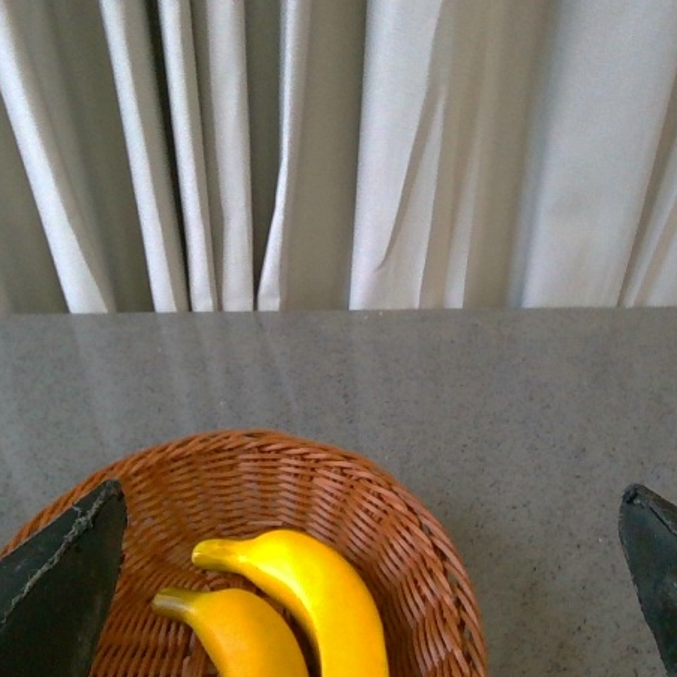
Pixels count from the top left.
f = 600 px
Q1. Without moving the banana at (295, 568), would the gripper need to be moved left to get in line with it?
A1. yes

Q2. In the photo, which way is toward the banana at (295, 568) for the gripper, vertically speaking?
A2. down

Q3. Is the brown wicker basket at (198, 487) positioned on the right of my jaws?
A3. no

